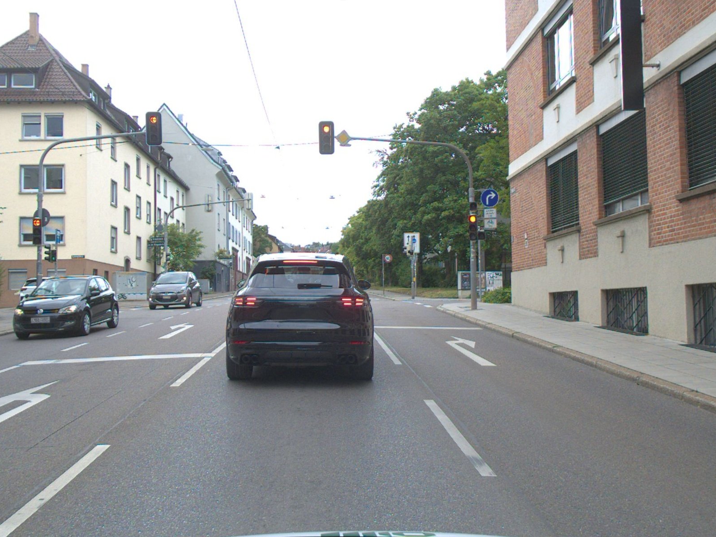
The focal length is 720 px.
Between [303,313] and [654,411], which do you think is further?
[303,313]

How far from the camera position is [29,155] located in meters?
41.4

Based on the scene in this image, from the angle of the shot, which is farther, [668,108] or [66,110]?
[66,110]

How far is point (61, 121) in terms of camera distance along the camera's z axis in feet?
145

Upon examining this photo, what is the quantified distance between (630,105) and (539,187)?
7865 mm

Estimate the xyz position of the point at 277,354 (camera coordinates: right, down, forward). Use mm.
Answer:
(-983, 1000, 8831)

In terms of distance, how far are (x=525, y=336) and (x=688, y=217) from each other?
4032mm

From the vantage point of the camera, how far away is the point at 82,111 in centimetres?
4169

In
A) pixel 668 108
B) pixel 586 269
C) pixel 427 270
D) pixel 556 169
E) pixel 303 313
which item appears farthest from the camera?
pixel 427 270

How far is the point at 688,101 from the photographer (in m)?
13.4

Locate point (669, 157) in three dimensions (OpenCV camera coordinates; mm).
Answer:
(5880, -2005, 13791)

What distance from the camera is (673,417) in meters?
7.73

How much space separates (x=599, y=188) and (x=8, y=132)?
35.9 metres

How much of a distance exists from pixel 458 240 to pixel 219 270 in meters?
34.2

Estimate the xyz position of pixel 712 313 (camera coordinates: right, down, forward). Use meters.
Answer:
(6.26, 0.76, 12.95)

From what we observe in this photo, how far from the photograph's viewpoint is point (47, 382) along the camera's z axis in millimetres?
10115

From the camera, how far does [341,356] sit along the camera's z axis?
31.1ft

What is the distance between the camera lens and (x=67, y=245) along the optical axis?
135ft

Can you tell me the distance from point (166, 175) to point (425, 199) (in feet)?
87.5

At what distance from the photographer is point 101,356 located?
12917 millimetres

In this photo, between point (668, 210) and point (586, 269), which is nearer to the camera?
point (668, 210)

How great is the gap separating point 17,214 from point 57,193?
2.48 meters

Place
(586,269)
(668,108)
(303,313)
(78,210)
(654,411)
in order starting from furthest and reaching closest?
1. (78,210)
2. (586,269)
3. (668,108)
4. (303,313)
5. (654,411)
